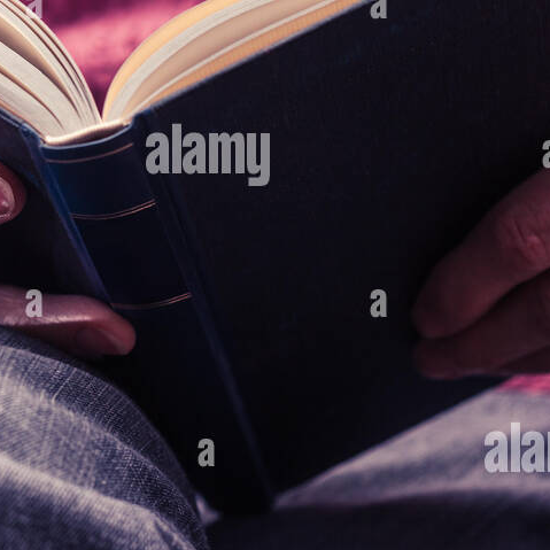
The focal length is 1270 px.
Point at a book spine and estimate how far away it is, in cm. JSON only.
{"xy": [159, 315], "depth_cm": 37.4}
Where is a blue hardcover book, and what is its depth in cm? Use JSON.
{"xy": [237, 150], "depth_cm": 34.1}
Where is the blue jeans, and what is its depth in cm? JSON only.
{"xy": [114, 528], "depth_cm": 33.7}
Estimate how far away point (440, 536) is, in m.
0.48
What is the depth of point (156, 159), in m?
0.33
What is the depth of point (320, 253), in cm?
39.1
